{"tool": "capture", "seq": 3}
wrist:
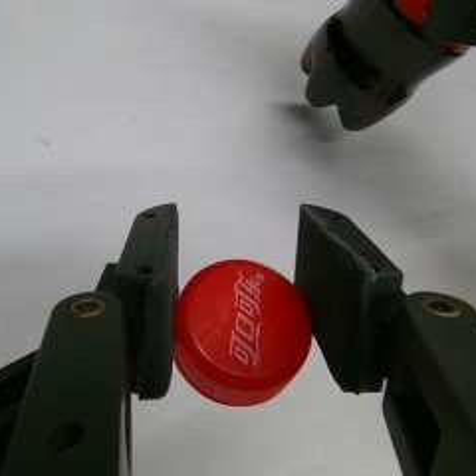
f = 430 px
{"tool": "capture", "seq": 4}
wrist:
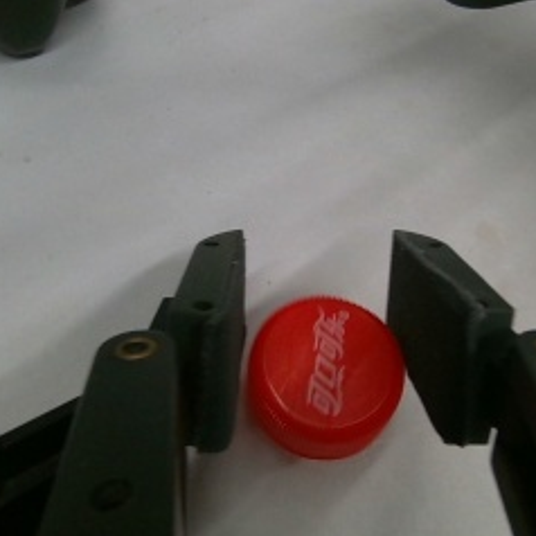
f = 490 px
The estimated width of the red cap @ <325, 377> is 3 cm.
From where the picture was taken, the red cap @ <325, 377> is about 9 cm away.
